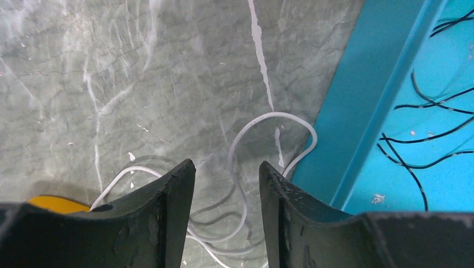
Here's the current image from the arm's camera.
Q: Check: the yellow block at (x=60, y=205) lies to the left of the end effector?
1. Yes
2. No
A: 1. Yes
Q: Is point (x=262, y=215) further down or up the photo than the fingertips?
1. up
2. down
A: 2. down
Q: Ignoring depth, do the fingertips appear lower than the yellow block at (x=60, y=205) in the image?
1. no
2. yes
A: 1. no
